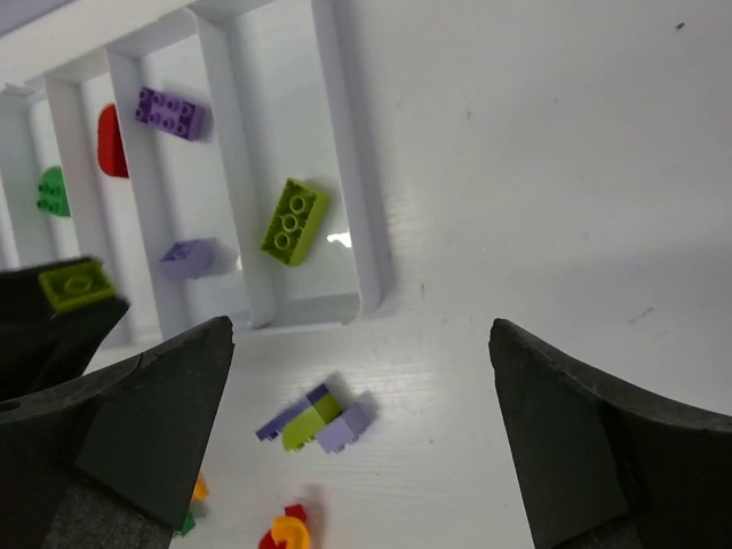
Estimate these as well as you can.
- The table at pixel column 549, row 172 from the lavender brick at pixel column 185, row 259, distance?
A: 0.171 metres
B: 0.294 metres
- B
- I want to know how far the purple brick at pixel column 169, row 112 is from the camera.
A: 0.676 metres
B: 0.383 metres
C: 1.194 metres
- B
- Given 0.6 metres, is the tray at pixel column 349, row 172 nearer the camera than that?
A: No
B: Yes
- B
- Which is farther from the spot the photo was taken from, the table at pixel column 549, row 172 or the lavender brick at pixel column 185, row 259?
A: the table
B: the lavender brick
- B
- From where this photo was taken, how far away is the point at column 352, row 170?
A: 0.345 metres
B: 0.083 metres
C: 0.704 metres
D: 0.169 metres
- A
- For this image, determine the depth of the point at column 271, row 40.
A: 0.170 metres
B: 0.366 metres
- B
